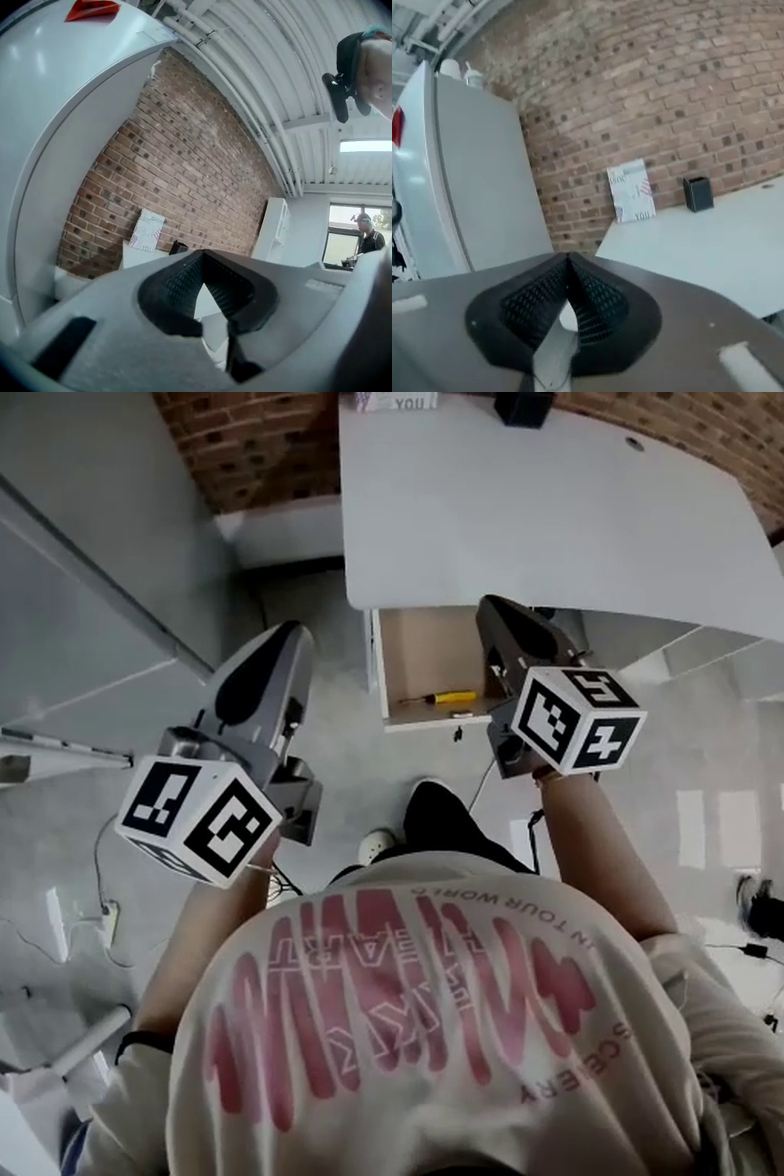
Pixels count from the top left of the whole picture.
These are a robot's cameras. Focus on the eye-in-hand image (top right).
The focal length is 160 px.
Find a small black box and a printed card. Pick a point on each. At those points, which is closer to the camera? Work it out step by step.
Small black box: pixel (697, 193), depth: about 51.0 cm
Printed card: pixel (631, 191), depth: about 67.7 cm
Comparison: 51.0 < 67.7
Answer: small black box
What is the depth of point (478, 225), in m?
0.490
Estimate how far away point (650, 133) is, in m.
0.680
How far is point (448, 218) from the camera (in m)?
0.393
